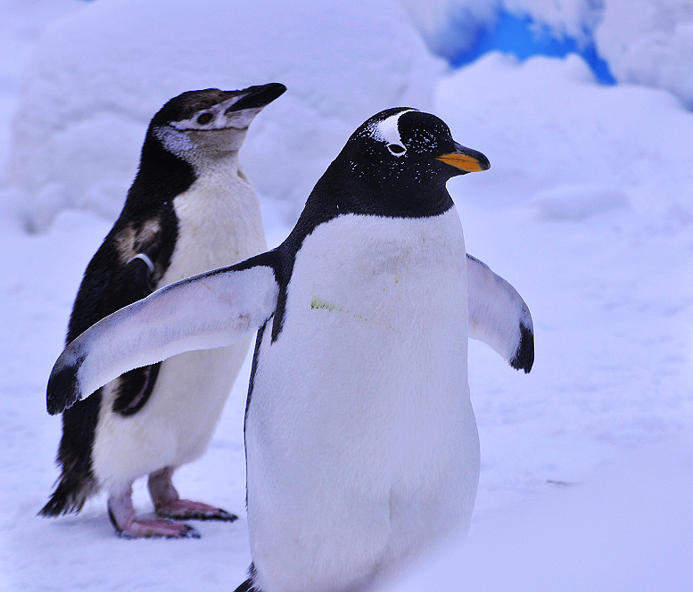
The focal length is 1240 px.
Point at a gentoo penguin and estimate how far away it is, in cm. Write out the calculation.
Pixel: (343, 361)
Edge pixels: (283, 589), (404, 108)
Size in the image = sqrt((404 - 283)^2 + (589 - 108)^2) = 496 px
Real size ≈ 52.0 cm
Depth = focal length * real size / size in the image = 1240 * 52.0 / 496 = 130.0 cm
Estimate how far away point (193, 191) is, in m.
1.736
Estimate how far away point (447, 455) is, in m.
1.312
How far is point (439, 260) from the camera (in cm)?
128.3
